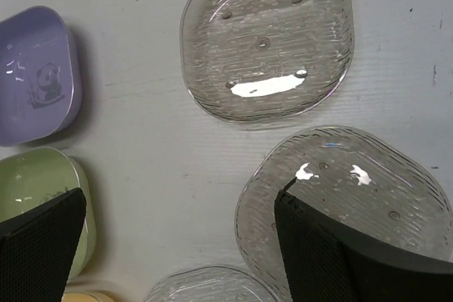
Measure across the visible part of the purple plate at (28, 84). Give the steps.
True size ≈ 14.0 cm
Edge pixels: (19, 13), (34, 138)
Size in the image = √((34 - 19)² + (138 - 13)²) = 126 px
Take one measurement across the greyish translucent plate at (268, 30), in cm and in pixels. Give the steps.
True size ≈ 15.4 cm
Edge pixels: (181, 39), (353, 39)
Size in the image = 353 - 181 = 172 px
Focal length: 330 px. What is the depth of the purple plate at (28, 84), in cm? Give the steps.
Depth = focal length × true size / size in the image = 330 × 14.0 / 126 = 36.7 cm
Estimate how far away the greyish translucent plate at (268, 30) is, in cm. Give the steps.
Depth = focal length × true size / size in the image = 330 × 15.4 / 172 = 29.5 cm
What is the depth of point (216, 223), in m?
0.30
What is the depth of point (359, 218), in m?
0.26
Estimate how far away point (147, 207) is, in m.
0.33
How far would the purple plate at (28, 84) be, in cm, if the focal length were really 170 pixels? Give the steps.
Depth = focal length × true size / size in the image = 170 × 14.0 / 126 = 18.9 cm
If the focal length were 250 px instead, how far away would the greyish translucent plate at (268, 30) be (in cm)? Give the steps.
Depth = focal length × true size / size in the image = 250 × 15.4 / 172 = 22.4 cm
